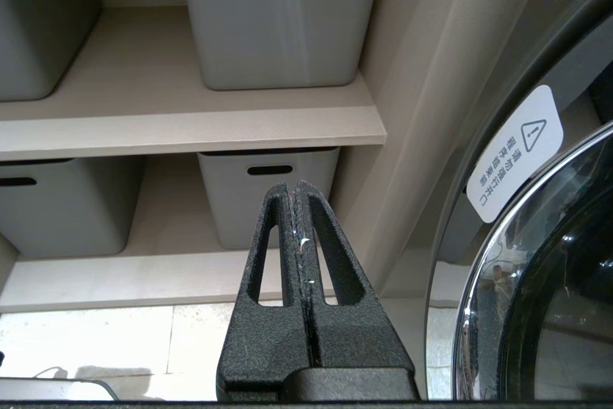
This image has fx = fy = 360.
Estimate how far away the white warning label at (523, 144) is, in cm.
23.3
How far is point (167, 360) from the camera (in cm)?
69.6
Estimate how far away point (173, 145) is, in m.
0.456
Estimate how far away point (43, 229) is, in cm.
71.1
